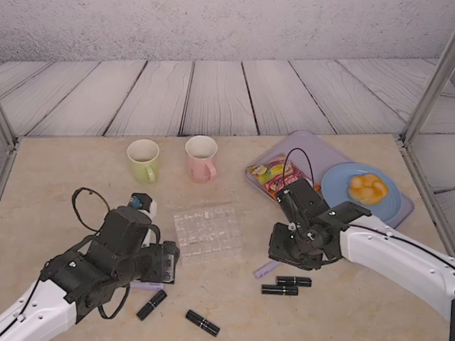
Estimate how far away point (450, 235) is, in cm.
107.1
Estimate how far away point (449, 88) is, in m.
1.089
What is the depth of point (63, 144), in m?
1.241
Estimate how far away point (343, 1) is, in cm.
96.1
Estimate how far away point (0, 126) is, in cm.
120.6
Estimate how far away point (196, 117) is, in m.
1.220
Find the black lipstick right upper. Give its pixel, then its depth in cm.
(283, 278), 94.7 cm
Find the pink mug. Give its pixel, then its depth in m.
(201, 149), 1.088 m
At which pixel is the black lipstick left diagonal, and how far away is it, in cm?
(161, 295), 90.8 cm
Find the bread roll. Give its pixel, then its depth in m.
(367, 188), 1.065 m
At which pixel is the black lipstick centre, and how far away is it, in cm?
(191, 316), 87.9 cm
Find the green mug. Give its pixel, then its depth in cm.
(143, 153), 109.0 cm
